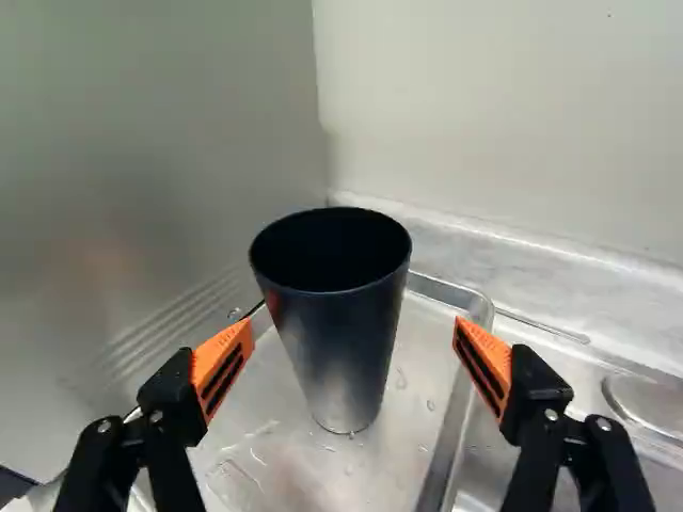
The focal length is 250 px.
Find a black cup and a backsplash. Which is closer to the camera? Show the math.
Black cup: pixel (339, 330), depth ≈ 12.8 cm
Backsplash: pixel (513, 241), depth ≈ 28.9 cm
Depths: 12.8 < 28.9
Answer: black cup
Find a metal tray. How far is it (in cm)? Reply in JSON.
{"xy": [263, 452], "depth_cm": 20.2}
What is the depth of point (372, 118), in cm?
31.9
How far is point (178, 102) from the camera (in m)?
0.165
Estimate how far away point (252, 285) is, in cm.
27.9
